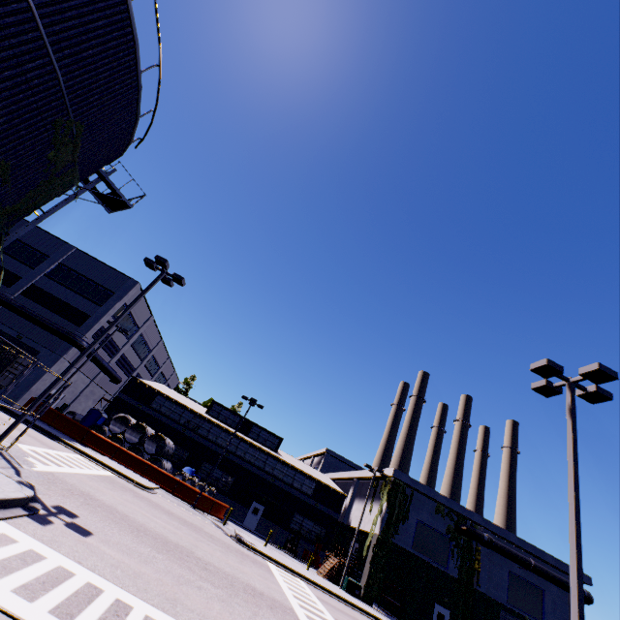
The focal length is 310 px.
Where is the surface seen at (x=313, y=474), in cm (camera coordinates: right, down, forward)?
(44, 2134, 4028)

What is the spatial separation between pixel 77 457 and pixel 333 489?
27842mm

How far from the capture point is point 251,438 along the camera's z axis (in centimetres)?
4097

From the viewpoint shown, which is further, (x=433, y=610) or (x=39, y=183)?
(x=433, y=610)

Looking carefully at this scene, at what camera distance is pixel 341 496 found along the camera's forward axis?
123 feet

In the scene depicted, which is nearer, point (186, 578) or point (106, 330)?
point (186, 578)

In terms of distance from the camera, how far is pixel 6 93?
7.81m

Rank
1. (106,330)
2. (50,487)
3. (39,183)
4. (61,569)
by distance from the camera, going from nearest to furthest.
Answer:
(61,569)
(39,183)
(50,487)
(106,330)

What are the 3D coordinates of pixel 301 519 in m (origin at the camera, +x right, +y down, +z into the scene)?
(-0.95, 24.08, 35.59)

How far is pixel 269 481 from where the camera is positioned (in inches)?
1436

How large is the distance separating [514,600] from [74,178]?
46144 mm

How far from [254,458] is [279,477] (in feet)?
12.2

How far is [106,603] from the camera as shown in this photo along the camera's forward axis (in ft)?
20.3

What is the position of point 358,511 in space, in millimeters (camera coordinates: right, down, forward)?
(5583, 22938, 35375)

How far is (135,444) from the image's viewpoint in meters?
29.0

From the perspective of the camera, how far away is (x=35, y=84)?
8281 mm

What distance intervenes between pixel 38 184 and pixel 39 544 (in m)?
10.7

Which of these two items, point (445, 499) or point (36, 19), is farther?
point (445, 499)

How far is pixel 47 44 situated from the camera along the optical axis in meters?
8.04

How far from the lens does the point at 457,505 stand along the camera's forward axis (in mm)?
30547

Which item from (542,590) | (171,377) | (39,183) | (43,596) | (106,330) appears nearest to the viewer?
(43,596)

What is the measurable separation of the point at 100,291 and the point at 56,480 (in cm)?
2516

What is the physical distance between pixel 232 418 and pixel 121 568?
35.0 metres
